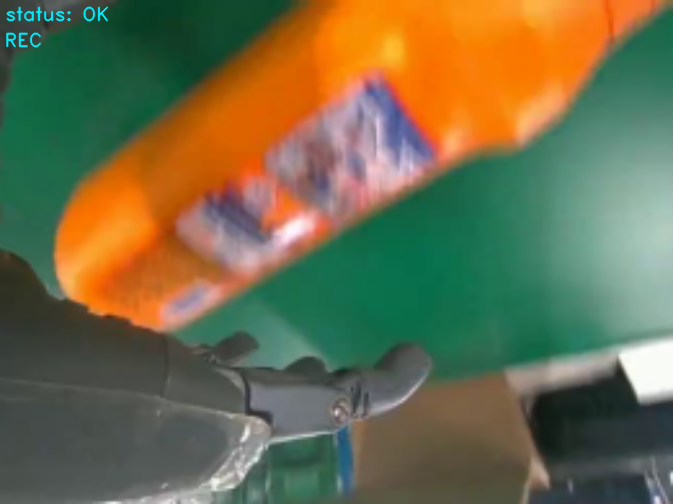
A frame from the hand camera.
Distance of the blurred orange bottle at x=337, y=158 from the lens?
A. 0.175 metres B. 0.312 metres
A.
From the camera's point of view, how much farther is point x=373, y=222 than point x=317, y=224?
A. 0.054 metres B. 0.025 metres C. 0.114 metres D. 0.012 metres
C.
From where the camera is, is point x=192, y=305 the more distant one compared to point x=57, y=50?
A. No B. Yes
B.
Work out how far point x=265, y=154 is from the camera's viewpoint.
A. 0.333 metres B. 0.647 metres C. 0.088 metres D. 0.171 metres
D.
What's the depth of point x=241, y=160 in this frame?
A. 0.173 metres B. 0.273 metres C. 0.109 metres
A.
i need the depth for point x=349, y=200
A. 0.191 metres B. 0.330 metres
A.
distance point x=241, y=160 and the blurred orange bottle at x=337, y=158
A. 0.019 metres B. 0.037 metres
B.
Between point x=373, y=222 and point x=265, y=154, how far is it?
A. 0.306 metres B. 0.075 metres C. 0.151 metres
C.
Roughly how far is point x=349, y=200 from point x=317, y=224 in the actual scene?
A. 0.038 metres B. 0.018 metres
B.
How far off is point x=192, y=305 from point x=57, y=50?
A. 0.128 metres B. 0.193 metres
A.
